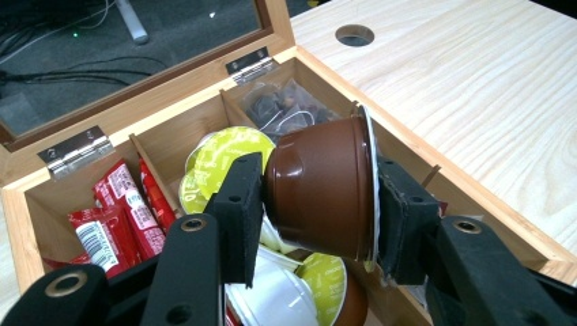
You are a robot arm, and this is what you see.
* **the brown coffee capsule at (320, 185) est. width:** 0.031 metres
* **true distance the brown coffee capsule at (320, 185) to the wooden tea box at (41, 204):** 0.195 metres
